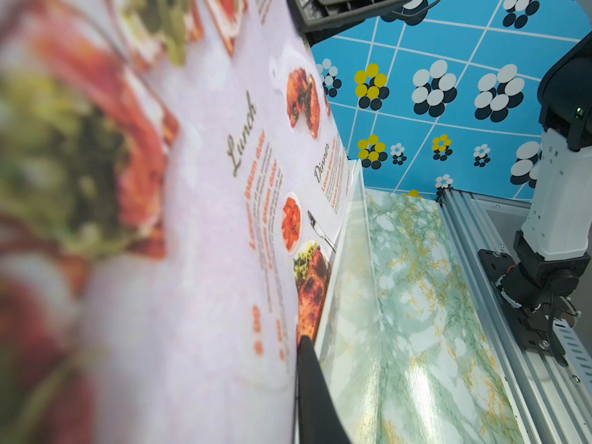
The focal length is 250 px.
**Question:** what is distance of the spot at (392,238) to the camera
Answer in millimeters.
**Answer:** ~577 millimeters

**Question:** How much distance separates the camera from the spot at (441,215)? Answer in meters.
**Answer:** ~0.65 meters

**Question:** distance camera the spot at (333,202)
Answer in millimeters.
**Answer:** ~170 millimeters

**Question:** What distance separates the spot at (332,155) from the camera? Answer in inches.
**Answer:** ~7 inches

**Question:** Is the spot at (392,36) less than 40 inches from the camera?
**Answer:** yes

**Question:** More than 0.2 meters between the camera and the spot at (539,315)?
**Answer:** yes

